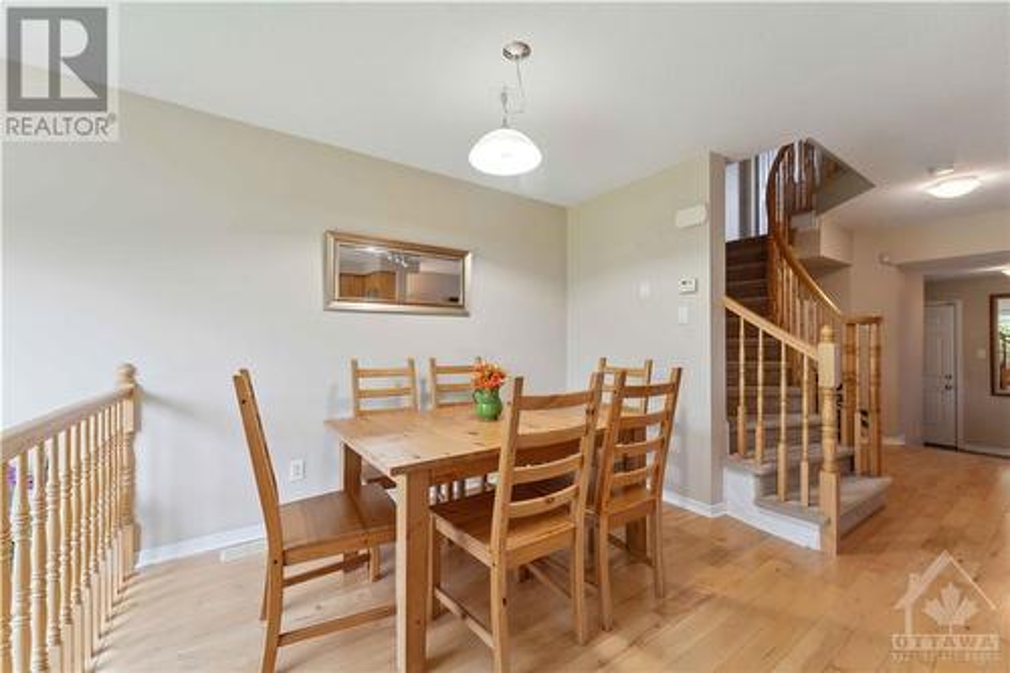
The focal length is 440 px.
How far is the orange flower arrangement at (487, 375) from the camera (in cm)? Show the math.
Endpoints: (472, 374), (507, 374)
Actual span ≈ 16.8 cm
Apparent span = 507 - 472 = 35 px
Depth = focal length * actual span / apparent span = 440 * 16.8 / 35 = 211.2 cm
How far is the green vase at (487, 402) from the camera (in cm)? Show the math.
Endpoints: (487, 388), (487, 421)
Actual span ≈ 16.0 cm
Apparent span = 421 - 388 = 33 px
Depth = focal length * actual span / apparent span = 440 * 16.0 / 33 = 213.3 cm
